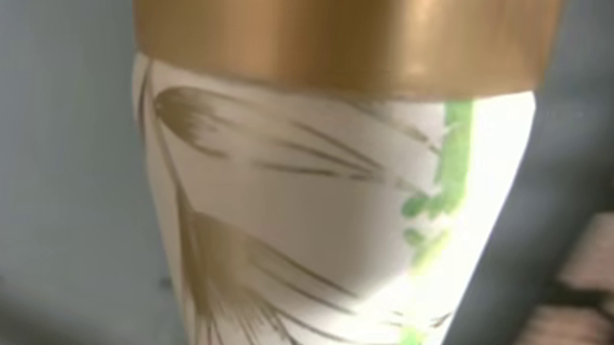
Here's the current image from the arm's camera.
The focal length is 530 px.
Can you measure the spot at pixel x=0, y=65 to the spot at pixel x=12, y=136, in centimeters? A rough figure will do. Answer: Around 3 cm, point to point.
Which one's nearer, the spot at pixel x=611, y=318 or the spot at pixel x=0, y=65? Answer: Pretty sure it's the spot at pixel x=611, y=318.
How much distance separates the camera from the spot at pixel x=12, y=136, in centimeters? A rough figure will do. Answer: It's about 19 cm away.
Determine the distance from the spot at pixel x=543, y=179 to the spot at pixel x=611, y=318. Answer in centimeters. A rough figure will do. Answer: Roughly 5 cm.
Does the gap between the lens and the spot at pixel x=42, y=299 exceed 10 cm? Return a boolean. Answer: true
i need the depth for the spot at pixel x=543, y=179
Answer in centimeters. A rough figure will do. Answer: Approximately 18 cm.
